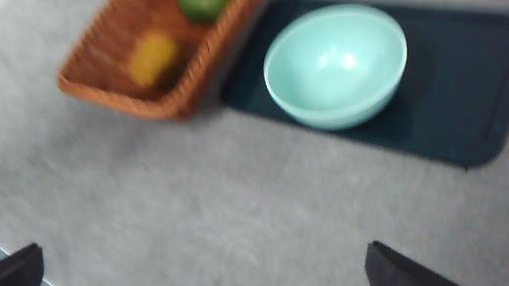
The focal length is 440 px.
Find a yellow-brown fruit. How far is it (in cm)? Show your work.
Position in the image: (153, 58)
Edges: (132, 79), (171, 38)
Span in the image = sqrt((171 - 132)^2 + (79 - 38)^2) = 57 px
Real span ≈ 6.3 cm
Depth = focal length * real span / span in the image = 440 * 6.3 / 57 = 48.6 cm
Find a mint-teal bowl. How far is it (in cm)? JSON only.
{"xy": [334, 65], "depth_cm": 43.8}
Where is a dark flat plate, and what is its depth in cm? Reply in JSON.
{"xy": [451, 103], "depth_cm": 38.3}
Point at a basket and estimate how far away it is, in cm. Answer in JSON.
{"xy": [117, 35], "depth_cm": 56.5}
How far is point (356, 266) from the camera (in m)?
0.355
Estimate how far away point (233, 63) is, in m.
0.504
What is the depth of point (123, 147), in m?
0.513
